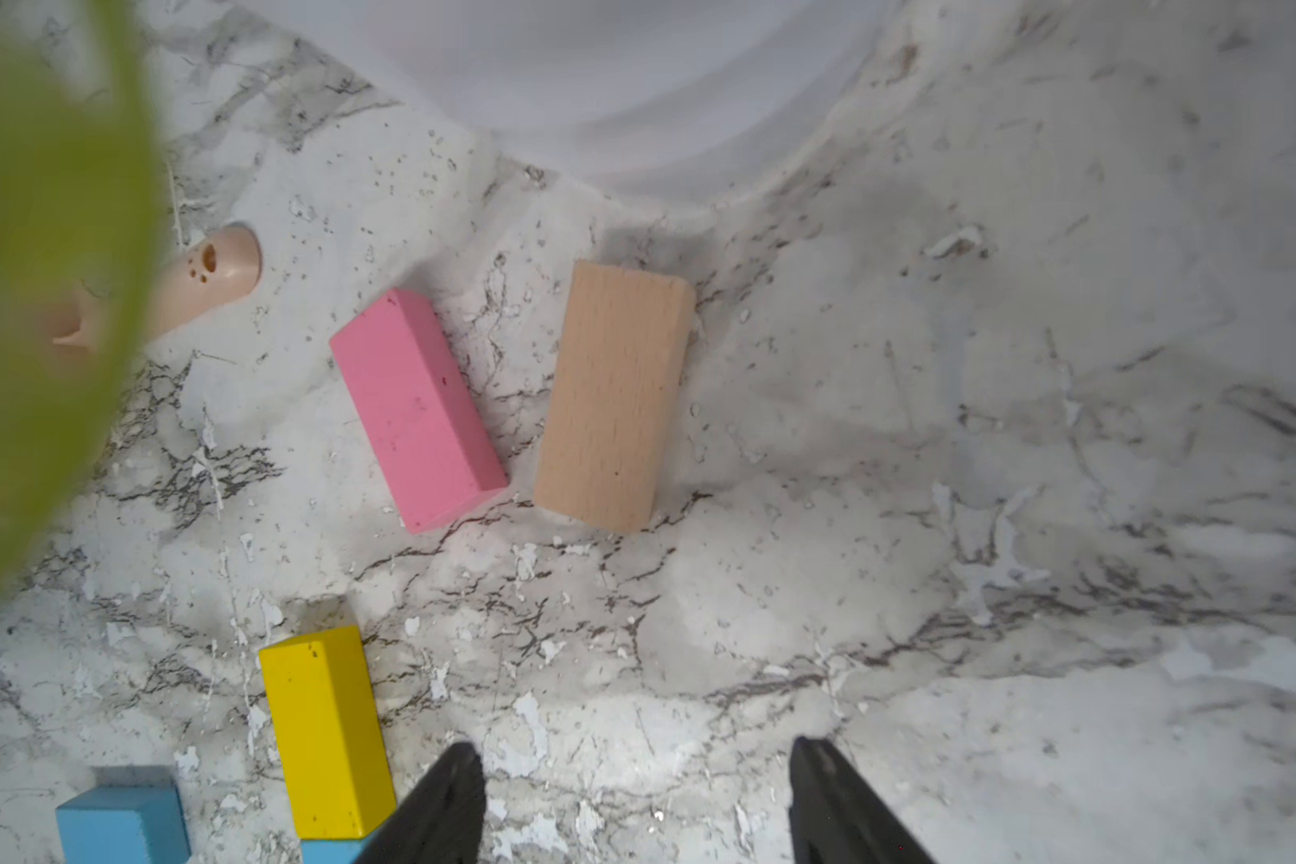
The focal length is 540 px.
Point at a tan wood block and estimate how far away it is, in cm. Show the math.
Location: (614, 393)
Endpoints: (553, 387), (676, 410)
Size in pixels = √((676 − 553)² + (410 − 387)²) = 125 px
Actual size ≈ 3.2 cm
Depth = focal length × actual size ÷ size in pixels = 540 × 3.2 ÷ 125 = 13.8 cm
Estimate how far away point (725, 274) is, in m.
0.136
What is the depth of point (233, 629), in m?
0.204
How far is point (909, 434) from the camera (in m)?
0.125
